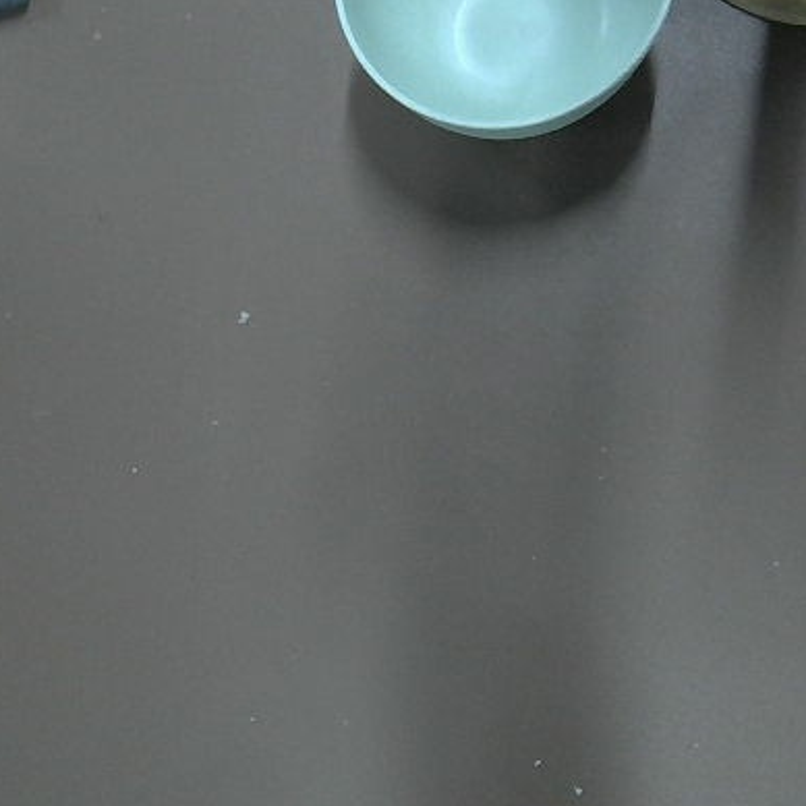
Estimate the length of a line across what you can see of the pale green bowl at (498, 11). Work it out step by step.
Real span: about 12.5 cm
Edge pixels: (340, 17), (664, 17)
Span in pixels = 664 - 340 = 324 px
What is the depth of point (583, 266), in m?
0.411
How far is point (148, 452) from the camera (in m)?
0.429
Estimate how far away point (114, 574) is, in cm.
42.5
